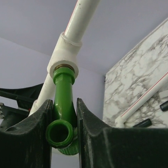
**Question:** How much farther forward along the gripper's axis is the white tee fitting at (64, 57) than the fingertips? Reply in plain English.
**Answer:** The remaining forward travel before the fingers are even with the white tee fitting at (64, 57) is 4.8 centimeters.

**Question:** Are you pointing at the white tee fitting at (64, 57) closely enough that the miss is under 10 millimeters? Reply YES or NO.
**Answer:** NO

